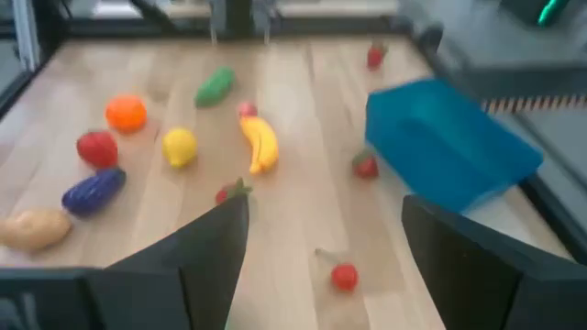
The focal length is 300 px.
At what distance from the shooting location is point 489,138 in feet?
1.274

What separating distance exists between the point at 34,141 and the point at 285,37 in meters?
0.477

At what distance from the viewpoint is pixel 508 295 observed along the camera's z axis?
0.061 m

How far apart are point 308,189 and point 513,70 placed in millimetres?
2556

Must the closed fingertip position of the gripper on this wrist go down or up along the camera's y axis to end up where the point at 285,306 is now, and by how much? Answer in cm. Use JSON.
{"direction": "down", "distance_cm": 11.9}

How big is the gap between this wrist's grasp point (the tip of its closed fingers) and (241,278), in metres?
0.224

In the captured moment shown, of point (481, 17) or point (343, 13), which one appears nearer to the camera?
point (343, 13)

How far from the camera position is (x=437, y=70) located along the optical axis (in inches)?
21.82

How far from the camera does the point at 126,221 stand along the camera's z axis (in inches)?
13.24

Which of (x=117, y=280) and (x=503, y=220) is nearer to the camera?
(x=117, y=280)

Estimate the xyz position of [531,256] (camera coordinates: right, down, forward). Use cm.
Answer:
(5.2, 2.0, 6.4)

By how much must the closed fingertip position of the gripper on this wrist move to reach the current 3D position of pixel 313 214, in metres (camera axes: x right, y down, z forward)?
(0.014, 0.041, 0.247)

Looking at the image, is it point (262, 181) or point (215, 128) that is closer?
point (262, 181)

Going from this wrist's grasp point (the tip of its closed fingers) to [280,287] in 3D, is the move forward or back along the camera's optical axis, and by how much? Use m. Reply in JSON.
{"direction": "forward", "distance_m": 0.188}

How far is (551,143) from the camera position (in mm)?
1747

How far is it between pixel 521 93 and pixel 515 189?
210.9cm

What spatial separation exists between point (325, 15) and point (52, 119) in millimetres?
564

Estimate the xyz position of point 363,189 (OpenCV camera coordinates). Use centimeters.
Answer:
(9.1, 3.3, 38.5)

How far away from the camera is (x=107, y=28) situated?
596 mm

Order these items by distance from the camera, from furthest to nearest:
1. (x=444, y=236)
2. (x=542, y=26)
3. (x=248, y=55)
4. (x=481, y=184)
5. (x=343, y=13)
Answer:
(x=542, y=26) > (x=343, y=13) > (x=248, y=55) > (x=481, y=184) > (x=444, y=236)

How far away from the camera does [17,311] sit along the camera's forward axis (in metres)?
0.035

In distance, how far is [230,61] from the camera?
567 mm

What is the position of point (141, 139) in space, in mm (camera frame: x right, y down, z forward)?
(-214, -34, 421)

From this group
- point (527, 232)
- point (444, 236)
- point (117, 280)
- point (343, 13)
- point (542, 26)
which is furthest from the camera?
point (542, 26)

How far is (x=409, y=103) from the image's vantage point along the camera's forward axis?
0.434m

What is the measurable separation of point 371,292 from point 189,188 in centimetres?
24.1

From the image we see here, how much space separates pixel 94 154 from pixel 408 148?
0.384 metres
